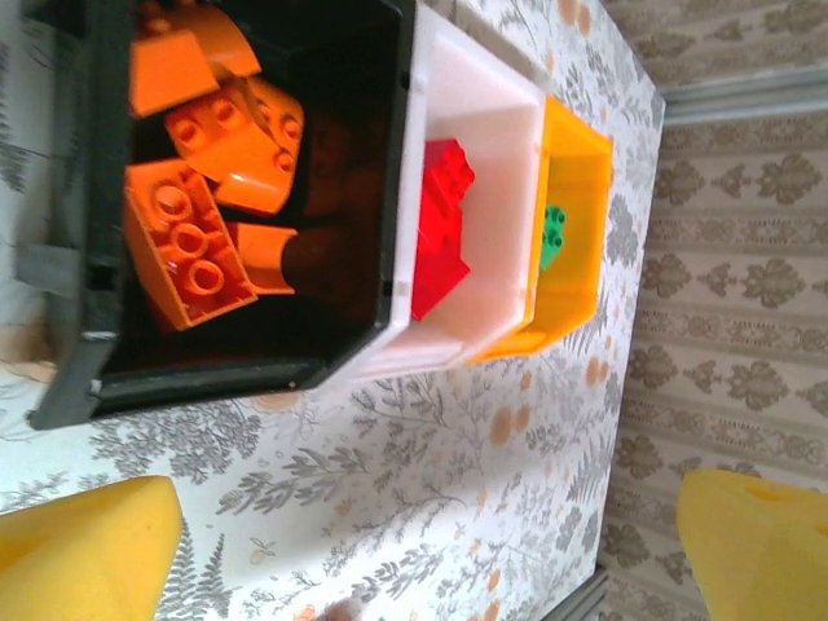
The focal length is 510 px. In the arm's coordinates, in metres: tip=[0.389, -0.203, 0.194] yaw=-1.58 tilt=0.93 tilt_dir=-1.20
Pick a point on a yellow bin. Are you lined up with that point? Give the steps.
Yellow bin: at (576, 162)
Going straight down, the gripper lands at: (136, 378)
Error right in the picture ~ 0.334 m
Error up in the picture ~ 0.104 m
Picture right, in the arm's axes = (cos(yaw), sin(yaw)) = (cos(-1.58), sin(-1.58)) = (-0.009, -1.000)
Picture up, in the arm's axes = (-sin(yaw), cos(yaw)) = (1.000, -0.009)
Move = error right * picture right + error up * picture up = 0.334 * (-0.009, -1.000) + 0.104 * (1.000, -0.009) = (0.101, -0.335) m
Goal = tip + move = (0.389, -0.203) + (0.101, -0.335) = (0.490, -0.538) m
Length of the move = sqrt(0.101**2 + (-0.335)**2) = 0.350 m
Lined up (within 0.02 m)? 0.350 >= 0.02, so no
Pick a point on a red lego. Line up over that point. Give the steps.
Red lego: at (441, 268)
Going straight down, the gripper lands at: (136, 378)
Error right in the picture ~ 0.167 m
Error up in the picture ~ 0.029 m
Picture right, in the arm's axes = (cos(yaw), sin(yaw)) = (cos(-1.58), sin(-1.58)) = (-0.009, -1.000)
Picture up, in the arm's axes = (-sin(yaw), cos(yaw)) = (1.000, -0.009)
Move = error right * picture right + error up * picture up = 0.167 * (-0.009, -1.000) + 0.029 * (1.000, -0.009) = (0.027, -0.167) m
Goal = tip + move = (0.389, -0.203) + (0.027, -0.167) = (0.416, -0.370) m
Length of the move = sqrt(0.027**2 + (-0.167)**2) = 0.169 m
Lined up already (within 0.02 m)? 0.169 >= 0.02, so no
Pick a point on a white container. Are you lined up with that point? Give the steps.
White container: at (470, 97)
Going straight down, the gripper lands at: (136, 378)
Error right in the picture ~ 0.190 m
Error up in the picture ~ 0.127 m
Picture right, in the arm's axes = (cos(yaw), sin(yaw)) = (cos(-1.58), sin(-1.58)) = (-0.009, -1.000)
Picture up, in the arm's axes = (-sin(yaw), cos(yaw)) = (1.000, -0.009)
Move = error right * picture right + error up * picture up = 0.190 * (-0.009, -1.000) + 0.127 * (1.000, -0.009) = (0.125, -0.191) m
Goal = tip + move = (0.389, -0.203) + (0.125, -0.191) = (0.514, -0.394) m
Length of the move = sqrt(0.125**2 + (-0.191)**2) = 0.228 m
Lined up (within 0.02 m)? 0.228 >= 0.02, so no
